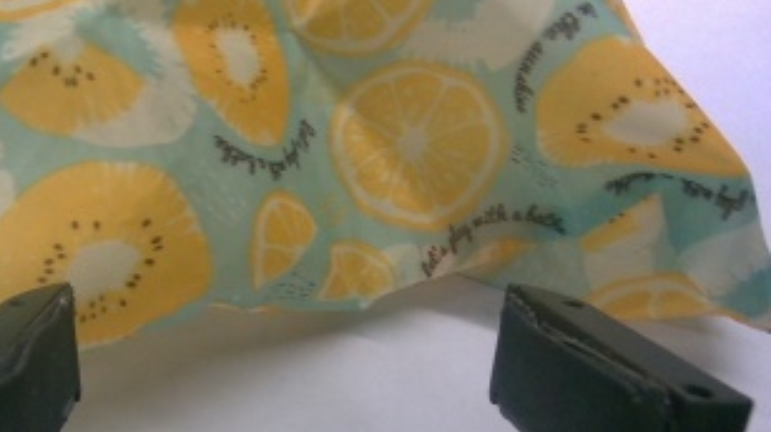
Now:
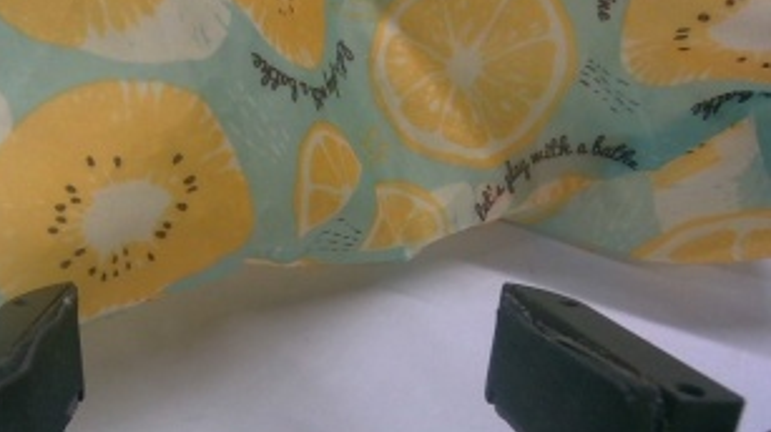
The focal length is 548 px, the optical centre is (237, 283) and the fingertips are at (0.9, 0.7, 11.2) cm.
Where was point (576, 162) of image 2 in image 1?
[512, 227]
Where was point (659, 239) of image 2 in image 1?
[590, 297]
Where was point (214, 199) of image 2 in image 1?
[178, 256]
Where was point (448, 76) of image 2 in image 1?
[397, 151]
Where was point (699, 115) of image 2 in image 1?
[612, 191]
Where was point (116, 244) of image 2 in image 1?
[94, 292]
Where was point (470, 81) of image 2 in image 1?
[417, 156]
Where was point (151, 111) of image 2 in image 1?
[126, 185]
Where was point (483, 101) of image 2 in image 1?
[429, 173]
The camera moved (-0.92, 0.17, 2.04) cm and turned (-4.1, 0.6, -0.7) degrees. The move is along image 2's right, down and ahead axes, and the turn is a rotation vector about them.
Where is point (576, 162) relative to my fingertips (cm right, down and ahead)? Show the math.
Match in image 1: (512, 227)
Lens distortion: small
With the camera's turn undone = (512, 227) rotated by (4.1, -0.6, 0.7) degrees = (508, 191)
Shift in x = 508 - 576 = -68 px
Pixels from centre = 508 - 237 = 271 px
Depth = (focal length × move right - pixels from centre × move ahead) / shift = (548 × (-0.92) - 271 × 2.04) / (-68) = (-504.16 - 552.84) / (-68) = -1057 / (-68) = 15.5 cm
Right of the camera = (x - centre x) × depth / focal length = (576 - 237) × 15.5 / 548 = 9.6 cm
Down from the camera = (y - centre y) × depth / focal length = (162 - 283) × 15.5 / 548 = -3.4 cm
From the fingertips = (right, down, depth) - fingertips = (9.6, -3.4, 15.5) - (0.9, 0.7, 11.2) = (8.7, -4.1, 4.3) cm
Between the fingers? no
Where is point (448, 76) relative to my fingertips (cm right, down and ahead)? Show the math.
Match in image 1: (397, 151)
Lens distortion: small
With the camera's turn undone = (397, 151) rotated by (4.1, -0.6, 0.7) degrees = (396, 111)
Shift in x = 396 - 448 = -52 px
Pixels from centre = 396 - 237 = 159 px
Depth = (focal length × move right - pixels from centre × move ahead) / shift = (548 × (-0.92) - 159 × 2.04) / (-52) = (-504.16 - 324.36) / (-52) = -828.52 / (-52) = 15.9 cm
Right of the camera = (x - centre x) × depth / focal length = (448 - 237) × 15.9 / 548 = 6.1 cm
Down from the camera = (y - centre y) × depth / focal length = (76 - 283) × 15.9 / 548 = -6.0 cm
From the fingertips = (right, down, depth) - fingertips = (6.1, -6.0, 15.9) - (0.9, 0.7, 11.2) = (5.2, -6.7, 4.7) cm
Between the fingers? no
